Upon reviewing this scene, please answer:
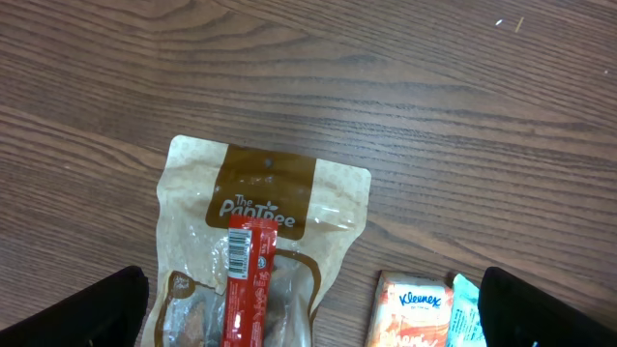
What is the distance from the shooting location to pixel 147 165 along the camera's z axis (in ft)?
0.80

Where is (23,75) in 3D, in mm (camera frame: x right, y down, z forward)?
(-218, -75, 240)

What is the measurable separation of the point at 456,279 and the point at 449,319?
3.3 cm

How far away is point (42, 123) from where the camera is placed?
24.1cm

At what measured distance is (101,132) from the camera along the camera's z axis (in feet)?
0.79

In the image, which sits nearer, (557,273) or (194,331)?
(194,331)

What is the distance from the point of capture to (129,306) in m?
0.08

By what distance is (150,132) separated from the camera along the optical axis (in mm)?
242

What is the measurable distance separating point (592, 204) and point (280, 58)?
0.28 m

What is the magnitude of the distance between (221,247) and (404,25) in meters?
0.22

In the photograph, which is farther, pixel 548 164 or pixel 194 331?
pixel 548 164

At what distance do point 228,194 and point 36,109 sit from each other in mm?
166

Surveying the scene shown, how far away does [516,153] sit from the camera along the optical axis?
0.817ft

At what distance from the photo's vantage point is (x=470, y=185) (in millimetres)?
249

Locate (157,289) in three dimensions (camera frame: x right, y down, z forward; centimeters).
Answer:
(-11.8, 9.1, 24.5)

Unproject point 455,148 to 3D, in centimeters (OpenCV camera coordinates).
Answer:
(11.6, -2.0, 24.8)

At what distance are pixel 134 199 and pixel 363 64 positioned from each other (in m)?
0.21

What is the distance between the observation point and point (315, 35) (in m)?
0.24

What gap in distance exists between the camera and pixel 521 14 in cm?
24.7

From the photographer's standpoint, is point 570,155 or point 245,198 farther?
point 570,155

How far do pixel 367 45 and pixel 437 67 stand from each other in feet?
0.19
